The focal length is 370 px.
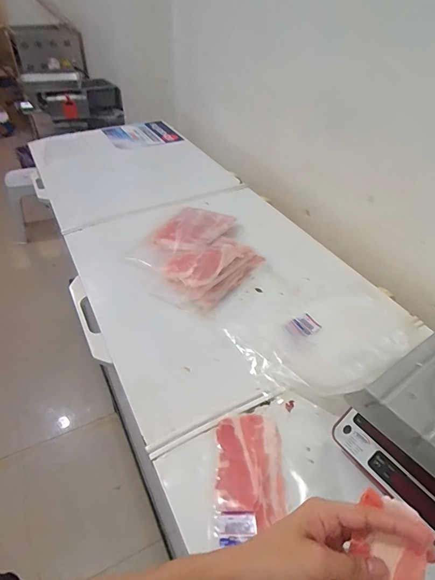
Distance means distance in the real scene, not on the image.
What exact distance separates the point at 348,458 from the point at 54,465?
148.1 centimetres

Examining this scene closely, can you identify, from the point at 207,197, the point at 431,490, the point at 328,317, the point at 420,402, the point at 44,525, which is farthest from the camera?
the point at 44,525

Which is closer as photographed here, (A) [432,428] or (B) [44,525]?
(A) [432,428]

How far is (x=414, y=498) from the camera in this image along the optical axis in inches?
21.12

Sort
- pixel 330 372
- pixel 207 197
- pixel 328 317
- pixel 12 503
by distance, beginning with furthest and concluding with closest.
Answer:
pixel 12 503
pixel 207 197
pixel 328 317
pixel 330 372

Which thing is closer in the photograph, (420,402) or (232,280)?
(420,402)

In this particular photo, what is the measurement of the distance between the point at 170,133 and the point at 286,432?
1477 mm

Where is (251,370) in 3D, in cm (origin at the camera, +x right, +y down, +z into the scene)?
(6.7, 15.9, 74.2)

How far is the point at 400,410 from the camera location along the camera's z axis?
0.57 meters

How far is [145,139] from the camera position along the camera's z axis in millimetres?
1660

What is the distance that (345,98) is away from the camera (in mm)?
1119

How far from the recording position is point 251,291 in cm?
93.0

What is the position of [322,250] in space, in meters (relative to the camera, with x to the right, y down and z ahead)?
(0.287, -0.108, 1.023)

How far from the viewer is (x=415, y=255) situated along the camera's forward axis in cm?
93.2

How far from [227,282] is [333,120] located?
0.68 metres

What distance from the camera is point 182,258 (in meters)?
0.96

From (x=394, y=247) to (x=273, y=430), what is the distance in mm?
611

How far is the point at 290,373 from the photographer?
69.8 centimetres

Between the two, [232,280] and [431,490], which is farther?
[232,280]

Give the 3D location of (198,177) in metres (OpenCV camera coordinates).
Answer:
(-0.096, -0.564, 1.883)

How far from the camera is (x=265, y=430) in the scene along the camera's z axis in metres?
0.66

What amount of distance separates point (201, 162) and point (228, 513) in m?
1.60

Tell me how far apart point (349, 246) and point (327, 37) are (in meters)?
0.71
